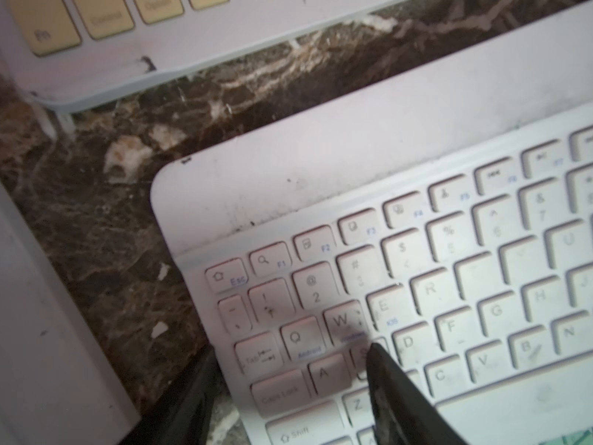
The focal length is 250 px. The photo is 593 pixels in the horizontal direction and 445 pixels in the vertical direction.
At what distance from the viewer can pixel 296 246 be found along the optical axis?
0.086 m

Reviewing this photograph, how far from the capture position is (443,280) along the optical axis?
0.093 meters

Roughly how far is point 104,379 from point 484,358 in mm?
140

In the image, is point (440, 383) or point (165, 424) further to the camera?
point (440, 383)

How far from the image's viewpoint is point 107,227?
0.275 ft

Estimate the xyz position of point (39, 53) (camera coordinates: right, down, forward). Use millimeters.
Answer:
(-76, -47, 70)

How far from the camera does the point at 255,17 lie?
8.8cm

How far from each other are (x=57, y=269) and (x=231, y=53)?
0.091 metres

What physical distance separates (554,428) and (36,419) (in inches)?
7.68

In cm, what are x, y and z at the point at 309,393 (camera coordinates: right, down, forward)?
(0.5, 5.9, 9.4)

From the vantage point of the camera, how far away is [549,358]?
0.335 ft

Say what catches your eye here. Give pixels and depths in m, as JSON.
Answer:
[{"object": "white-keyed keypad", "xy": [479, 250], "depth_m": 0.093}]

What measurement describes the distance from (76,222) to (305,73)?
0.316ft

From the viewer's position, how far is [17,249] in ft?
0.238

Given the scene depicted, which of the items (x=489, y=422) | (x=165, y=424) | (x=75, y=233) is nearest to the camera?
(x=165, y=424)

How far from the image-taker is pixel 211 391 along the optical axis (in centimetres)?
9.1

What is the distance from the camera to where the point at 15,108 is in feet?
0.242
